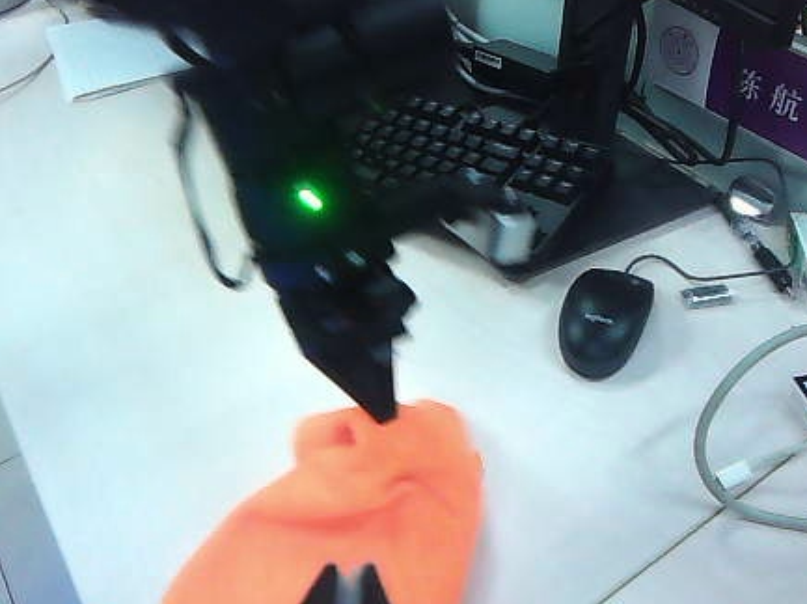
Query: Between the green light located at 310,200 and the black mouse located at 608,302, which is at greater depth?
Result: the black mouse
